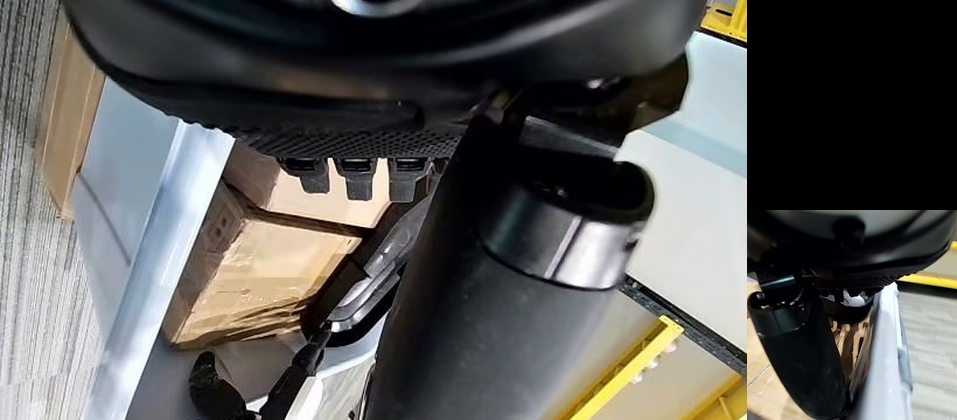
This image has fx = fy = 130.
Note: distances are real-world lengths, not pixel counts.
| distance from the spot at pixel (x=821, y=220) to the spot at pixel (x=929, y=389) | 0.674 m |
| the spot at pixel (x=935, y=333) depth (from camera) | 0.850 m |
| shallower of the spot at pixel (x=821, y=220) and the spot at pixel (x=907, y=385) | The spot at pixel (x=821, y=220) |
| the spot at pixel (x=929, y=389) z-depth | 0.538 m |
| the spot at pixel (x=774, y=355) camera depth | 0.049 m |
| depth order the spot at pixel (x=775, y=396) vs the spot at pixel (x=875, y=390) - farther | The spot at pixel (x=775, y=396) |
| the spot at pixel (x=775, y=396) to the spot at pixel (x=907, y=385) dist | 0.096 m |
